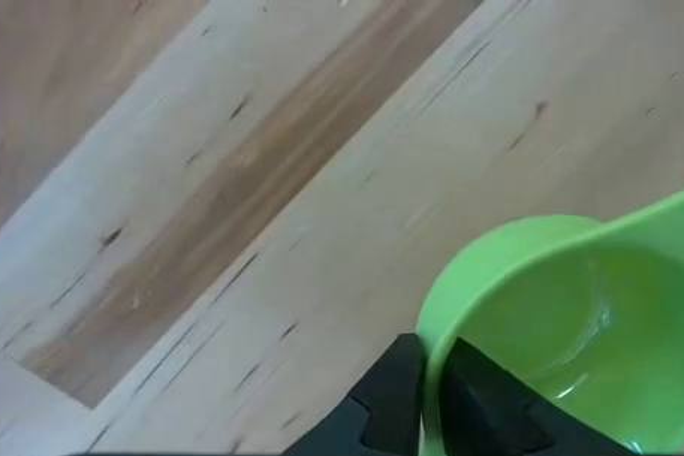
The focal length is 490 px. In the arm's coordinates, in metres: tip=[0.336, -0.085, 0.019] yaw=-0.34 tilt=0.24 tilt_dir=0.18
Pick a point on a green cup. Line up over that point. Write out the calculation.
Green cup: pixel (579, 337)
Going straight down, the gripper lands at: (401, 316)
Offset right in the picture ≈ 0.042 m
Offset up in the picture ≈ -0.001 m
Picture right, in the arm's axes = (cos(yaw), sin(yaw)) = (cos(-0.34), sin(-0.34)) = (0.943, -0.333)
Picture up, in the arm's axes = (-sin(yaw), cos(yaw)) = (0.333, 0.943)
Move = offset right · picture right + offset up · picture up = 0.042 · (0.943, -0.333) + (-0.001) · (0.333, 0.943) = (0.039, -0.015) m
Target = tip + move = (0.336, -0.085) + (0.039, -0.015) = (0.375, -0.100) m
Distance to move = √(0.039² + (-0.015)²) = 0.042 m
Lined up before the move (within 0.02 m)? 0.042 ≥ 0.02, so no
